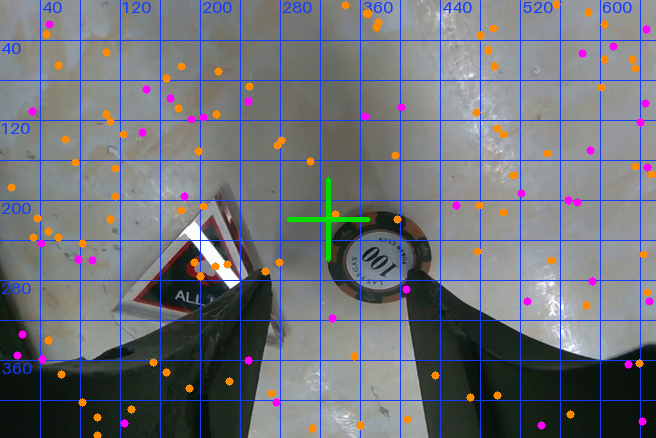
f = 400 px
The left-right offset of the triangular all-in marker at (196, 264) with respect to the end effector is 57 mm to the left.
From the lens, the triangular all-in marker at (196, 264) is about 155 mm away.
